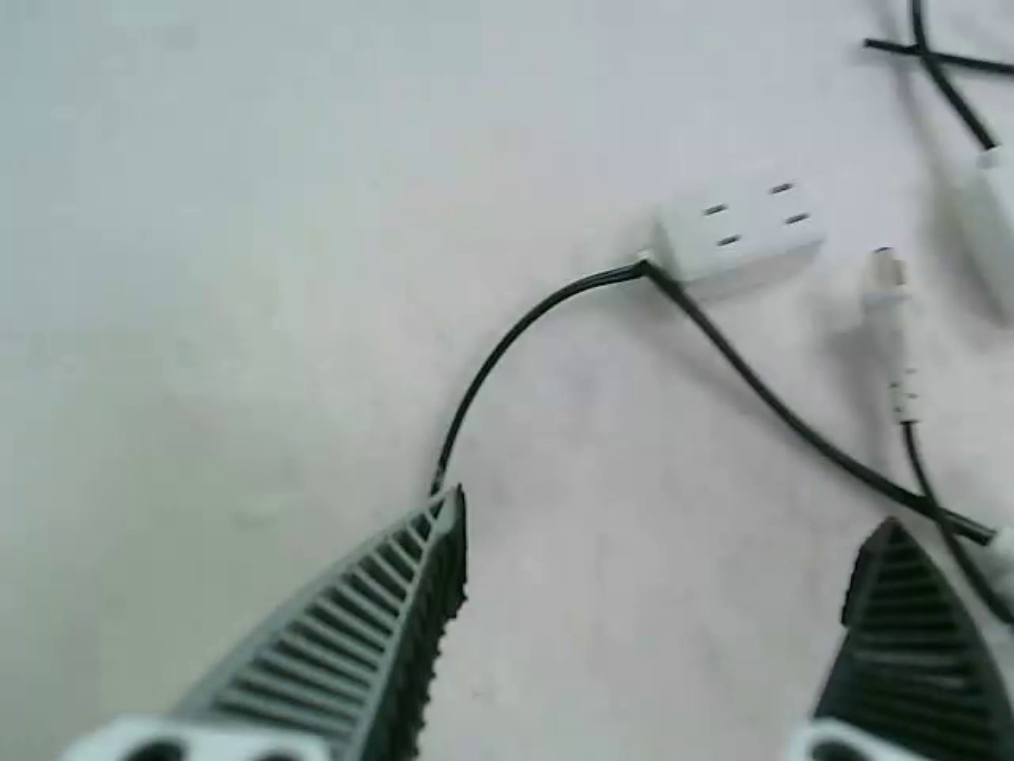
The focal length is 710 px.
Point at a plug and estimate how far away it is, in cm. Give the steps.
Location: (737, 233)
Edges: (717, 182), (751, 284)
Span in the image = sqrt((751 - 717)**2 + (284 - 182)**2) = 108 px
True span ~ 3.5 cm
Depth = focal length * true span / span in the image = 710 * 3.5 / 108 = 23.0 cm
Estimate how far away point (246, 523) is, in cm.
22.4
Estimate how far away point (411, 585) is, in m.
0.098
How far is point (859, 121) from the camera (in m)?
0.256
